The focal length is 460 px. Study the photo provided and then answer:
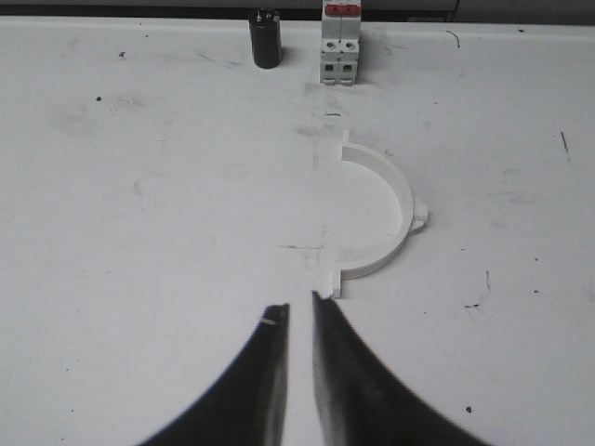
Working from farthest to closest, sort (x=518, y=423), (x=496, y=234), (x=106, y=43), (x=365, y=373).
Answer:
(x=106, y=43) → (x=496, y=234) → (x=518, y=423) → (x=365, y=373)

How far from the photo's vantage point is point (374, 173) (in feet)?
1.332

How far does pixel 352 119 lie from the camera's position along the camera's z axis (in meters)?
0.438

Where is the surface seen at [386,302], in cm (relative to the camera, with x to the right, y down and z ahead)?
(6.9, 6.8, 34.6)

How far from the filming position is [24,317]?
0.350 metres

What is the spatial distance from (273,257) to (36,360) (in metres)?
0.187

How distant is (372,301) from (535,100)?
0.857ft

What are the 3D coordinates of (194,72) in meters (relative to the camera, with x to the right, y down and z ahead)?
(-0.104, -0.146, 0.477)

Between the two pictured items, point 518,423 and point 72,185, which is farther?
point 72,185

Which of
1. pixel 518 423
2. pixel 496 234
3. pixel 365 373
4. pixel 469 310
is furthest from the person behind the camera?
pixel 496 234

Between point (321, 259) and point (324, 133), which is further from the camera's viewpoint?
point (324, 133)

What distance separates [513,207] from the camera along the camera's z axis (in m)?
0.384

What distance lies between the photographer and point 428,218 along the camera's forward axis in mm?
382

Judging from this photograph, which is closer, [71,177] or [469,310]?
[469,310]

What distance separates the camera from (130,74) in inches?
18.86

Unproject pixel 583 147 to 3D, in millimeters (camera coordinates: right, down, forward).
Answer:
(257, -58, 412)

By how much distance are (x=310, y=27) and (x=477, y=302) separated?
0.337 meters

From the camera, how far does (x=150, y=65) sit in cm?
48.5

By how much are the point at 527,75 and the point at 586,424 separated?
31.9 cm

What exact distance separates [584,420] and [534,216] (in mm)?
155

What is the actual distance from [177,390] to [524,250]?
0.283 m

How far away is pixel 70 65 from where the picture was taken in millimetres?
489

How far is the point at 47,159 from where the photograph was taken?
16.79 inches
